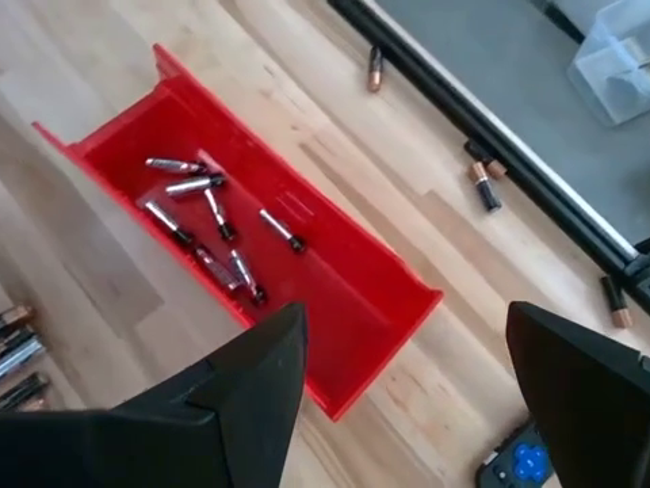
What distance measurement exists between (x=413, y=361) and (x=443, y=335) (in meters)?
0.03

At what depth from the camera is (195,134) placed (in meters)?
0.41

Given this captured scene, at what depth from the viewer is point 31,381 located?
34.8cm

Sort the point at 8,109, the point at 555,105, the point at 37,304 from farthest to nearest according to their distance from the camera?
the point at 555,105
the point at 8,109
the point at 37,304

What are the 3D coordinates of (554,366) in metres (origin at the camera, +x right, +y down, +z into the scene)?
(0.044, 0.023, 0.080)

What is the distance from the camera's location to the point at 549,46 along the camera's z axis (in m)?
1.58

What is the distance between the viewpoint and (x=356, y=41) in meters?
0.47

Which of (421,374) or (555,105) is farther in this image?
(555,105)

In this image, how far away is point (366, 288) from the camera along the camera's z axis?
14.25 inches

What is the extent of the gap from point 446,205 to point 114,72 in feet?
1.14

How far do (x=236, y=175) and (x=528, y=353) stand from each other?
34.8cm

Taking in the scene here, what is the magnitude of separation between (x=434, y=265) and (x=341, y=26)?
281mm

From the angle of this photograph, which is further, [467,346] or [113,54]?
[113,54]

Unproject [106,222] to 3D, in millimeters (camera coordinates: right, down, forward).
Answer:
(-185, -18, 398)

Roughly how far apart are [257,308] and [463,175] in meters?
0.23

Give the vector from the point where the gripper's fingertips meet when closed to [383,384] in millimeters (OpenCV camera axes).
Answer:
(26, 96, 249)

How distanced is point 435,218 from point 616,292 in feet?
0.59

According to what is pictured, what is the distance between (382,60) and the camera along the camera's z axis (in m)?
0.46

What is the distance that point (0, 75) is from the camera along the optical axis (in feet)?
1.46

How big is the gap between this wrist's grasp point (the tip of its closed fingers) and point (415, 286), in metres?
0.19

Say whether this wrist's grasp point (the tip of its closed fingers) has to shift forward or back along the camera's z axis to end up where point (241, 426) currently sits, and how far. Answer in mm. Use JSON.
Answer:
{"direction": "back", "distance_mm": 42}

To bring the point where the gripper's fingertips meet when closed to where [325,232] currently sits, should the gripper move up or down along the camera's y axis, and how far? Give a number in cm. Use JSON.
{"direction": "up", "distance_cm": 2.7}

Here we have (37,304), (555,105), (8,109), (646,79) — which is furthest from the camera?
(555,105)

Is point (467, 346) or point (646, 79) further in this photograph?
point (646, 79)

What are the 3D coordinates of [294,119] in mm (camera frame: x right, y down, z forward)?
(-28, -122, 438)

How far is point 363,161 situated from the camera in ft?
1.39

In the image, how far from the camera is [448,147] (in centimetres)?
43.2
